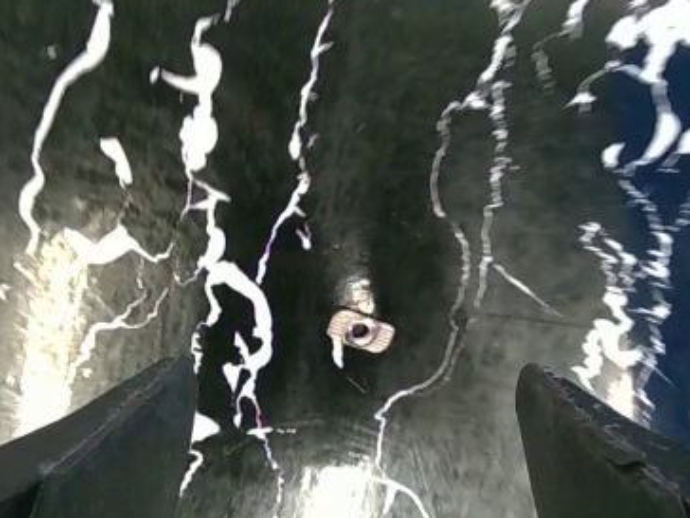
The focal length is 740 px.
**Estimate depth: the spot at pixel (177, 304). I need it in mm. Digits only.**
180

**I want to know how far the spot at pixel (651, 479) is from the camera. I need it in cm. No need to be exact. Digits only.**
9

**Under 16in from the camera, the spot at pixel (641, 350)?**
yes

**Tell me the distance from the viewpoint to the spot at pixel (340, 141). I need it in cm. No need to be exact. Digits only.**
18

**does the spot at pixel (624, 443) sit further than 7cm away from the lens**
yes

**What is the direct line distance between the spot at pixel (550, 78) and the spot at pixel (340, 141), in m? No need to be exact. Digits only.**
0.06

